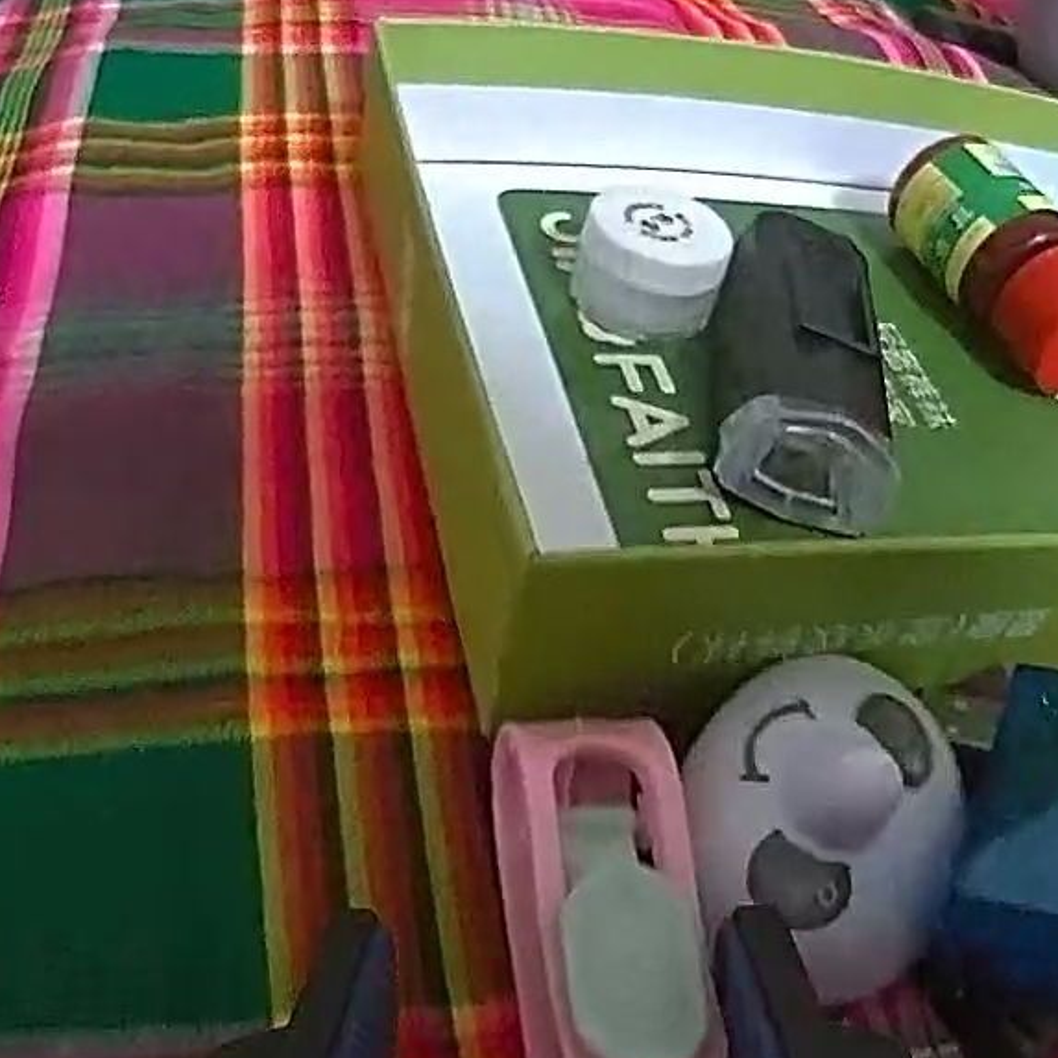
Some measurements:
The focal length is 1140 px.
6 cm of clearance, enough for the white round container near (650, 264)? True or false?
True.
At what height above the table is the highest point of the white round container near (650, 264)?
2.1 cm.
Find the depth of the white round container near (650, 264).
18.6 cm.
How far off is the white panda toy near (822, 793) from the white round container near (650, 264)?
10.2 cm.
